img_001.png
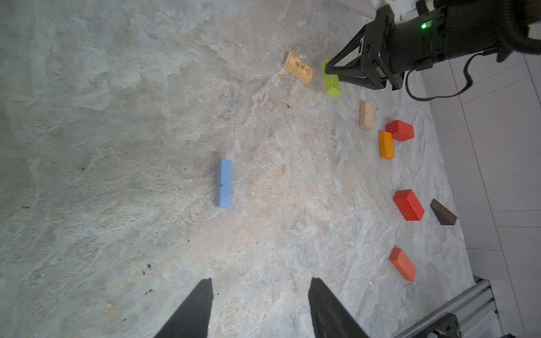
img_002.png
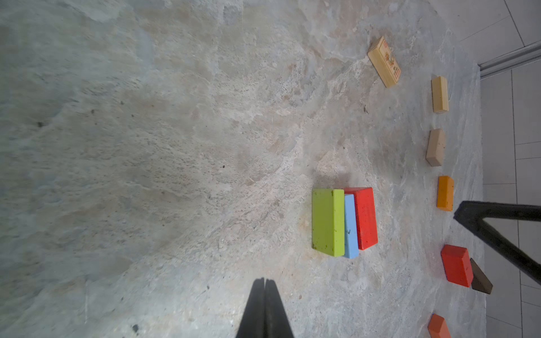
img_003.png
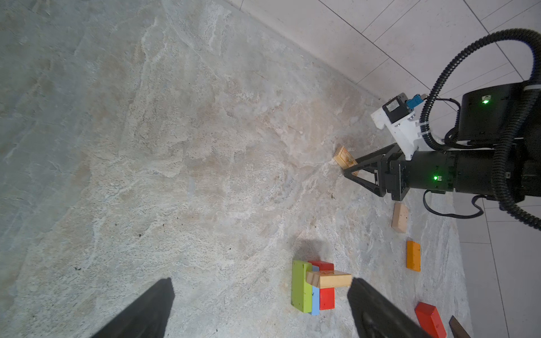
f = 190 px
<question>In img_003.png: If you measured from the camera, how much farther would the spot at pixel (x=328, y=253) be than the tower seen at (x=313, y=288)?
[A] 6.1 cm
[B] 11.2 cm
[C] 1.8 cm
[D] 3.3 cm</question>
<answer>[A] 6.1 cm</answer>
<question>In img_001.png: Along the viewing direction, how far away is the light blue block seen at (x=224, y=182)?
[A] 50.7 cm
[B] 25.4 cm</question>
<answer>[B] 25.4 cm</answer>
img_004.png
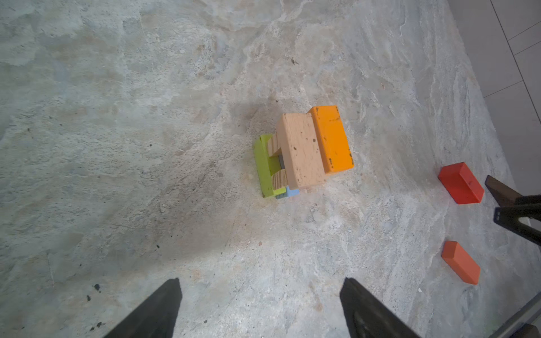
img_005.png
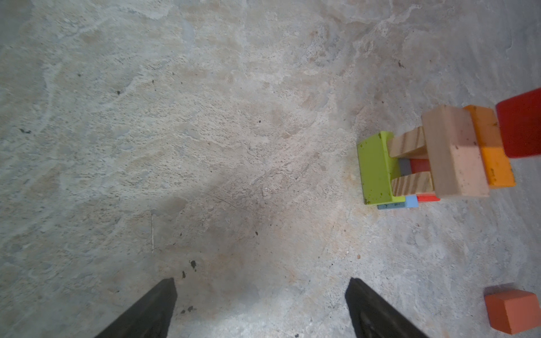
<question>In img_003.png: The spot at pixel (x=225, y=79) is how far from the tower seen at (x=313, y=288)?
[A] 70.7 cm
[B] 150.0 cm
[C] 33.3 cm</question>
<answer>[C] 33.3 cm</answer>
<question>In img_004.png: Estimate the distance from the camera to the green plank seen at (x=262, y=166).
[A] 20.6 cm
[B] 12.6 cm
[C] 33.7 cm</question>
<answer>[A] 20.6 cm</answer>
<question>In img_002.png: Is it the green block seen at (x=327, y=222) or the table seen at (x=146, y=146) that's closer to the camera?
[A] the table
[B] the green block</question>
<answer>[A] the table</answer>
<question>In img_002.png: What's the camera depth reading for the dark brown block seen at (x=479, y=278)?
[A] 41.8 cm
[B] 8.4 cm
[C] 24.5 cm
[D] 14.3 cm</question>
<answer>[A] 41.8 cm</answer>
